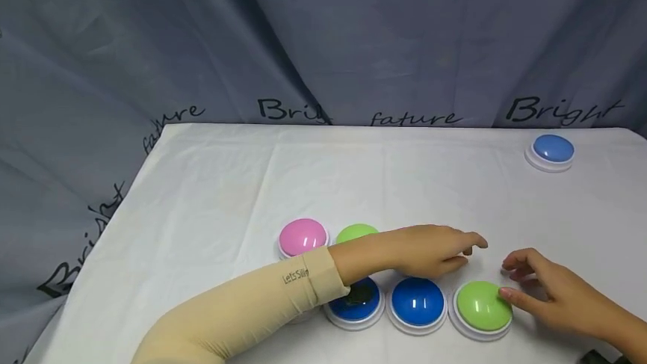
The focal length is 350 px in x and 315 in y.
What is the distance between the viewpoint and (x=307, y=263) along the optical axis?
0.395 metres

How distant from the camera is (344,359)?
0.467m

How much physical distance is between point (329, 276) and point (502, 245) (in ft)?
1.013

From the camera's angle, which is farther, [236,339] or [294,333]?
[294,333]

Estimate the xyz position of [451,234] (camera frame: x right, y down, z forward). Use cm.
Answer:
(16.8, 7.6, 44.7)

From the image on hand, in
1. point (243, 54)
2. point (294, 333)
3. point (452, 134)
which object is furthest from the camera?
point (452, 134)

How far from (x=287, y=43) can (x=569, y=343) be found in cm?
64.2

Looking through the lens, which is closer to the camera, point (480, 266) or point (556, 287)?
point (556, 287)

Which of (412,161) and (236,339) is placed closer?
(236,339)

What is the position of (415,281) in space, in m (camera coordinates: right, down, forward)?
(0.135, 0.162, 0.507)

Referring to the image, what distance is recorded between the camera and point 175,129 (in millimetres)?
806

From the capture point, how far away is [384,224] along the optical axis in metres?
0.578

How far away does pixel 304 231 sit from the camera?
56.8 cm

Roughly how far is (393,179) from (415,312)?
26.0 cm

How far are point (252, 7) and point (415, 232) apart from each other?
0.444 m

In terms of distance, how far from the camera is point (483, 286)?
1.541 feet

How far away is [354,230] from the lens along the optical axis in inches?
22.60

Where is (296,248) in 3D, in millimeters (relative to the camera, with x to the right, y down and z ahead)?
(-40, 114, 560)

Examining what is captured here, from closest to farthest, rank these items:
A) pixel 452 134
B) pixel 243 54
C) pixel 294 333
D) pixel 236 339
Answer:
pixel 236 339 < pixel 294 333 < pixel 243 54 < pixel 452 134

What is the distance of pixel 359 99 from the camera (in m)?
0.696

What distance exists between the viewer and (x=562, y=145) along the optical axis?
0.634 metres

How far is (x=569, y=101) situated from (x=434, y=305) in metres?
0.525

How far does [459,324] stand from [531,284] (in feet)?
0.449
